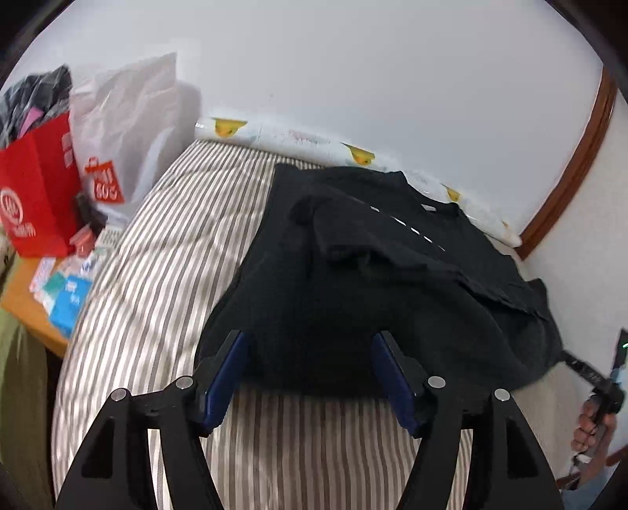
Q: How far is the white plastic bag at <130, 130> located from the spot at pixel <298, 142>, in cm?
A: 29.0 cm.
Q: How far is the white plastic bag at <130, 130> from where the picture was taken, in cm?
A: 25.2 cm.
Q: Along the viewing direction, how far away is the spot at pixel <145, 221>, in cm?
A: 21.2 cm.
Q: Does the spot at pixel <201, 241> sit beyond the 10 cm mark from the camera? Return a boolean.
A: True
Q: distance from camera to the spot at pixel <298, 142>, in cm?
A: 37.2 cm.
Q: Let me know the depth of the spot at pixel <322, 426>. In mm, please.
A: 149 mm.
